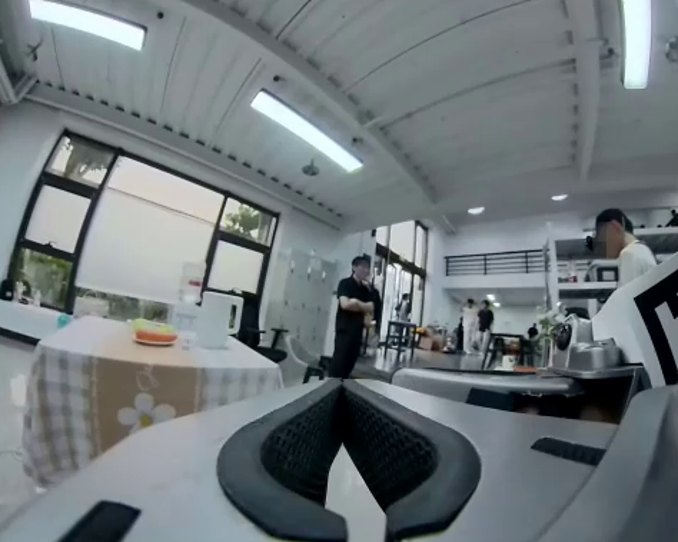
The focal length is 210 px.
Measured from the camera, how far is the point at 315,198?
139.94 inches

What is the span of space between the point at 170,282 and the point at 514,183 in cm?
464.5

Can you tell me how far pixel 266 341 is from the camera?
9.189 feet

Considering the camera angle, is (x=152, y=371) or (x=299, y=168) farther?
(x=299, y=168)

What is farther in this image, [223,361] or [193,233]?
[193,233]

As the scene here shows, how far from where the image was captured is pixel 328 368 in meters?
1.989

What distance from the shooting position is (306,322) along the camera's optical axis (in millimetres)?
3027

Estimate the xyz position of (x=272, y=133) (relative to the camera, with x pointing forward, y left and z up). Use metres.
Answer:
(2.192, 0.759, 1.587)

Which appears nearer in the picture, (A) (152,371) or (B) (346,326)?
(A) (152,371)

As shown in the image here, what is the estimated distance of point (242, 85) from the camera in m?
1.549

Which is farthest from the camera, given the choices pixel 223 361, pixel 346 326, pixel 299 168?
pixel 299 168

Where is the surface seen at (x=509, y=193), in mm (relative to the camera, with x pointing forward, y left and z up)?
(2363, -2268, 1032)

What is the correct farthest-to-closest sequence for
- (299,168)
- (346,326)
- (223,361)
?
(299,168), (346,326), (223,361)

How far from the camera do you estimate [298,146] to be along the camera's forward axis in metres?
2.377

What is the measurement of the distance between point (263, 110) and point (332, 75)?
2.094ft

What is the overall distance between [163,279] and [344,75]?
307.0 centimetres

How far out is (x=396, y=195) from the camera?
3121 millimetres

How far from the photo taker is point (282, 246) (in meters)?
3.376

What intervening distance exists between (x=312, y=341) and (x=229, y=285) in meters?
1.489

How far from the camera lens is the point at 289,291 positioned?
9.442 ft

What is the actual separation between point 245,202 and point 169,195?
1.140 m

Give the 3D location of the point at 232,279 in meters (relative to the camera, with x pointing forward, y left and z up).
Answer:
(3.033, 1.594, -0.126)

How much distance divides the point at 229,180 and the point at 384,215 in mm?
2487
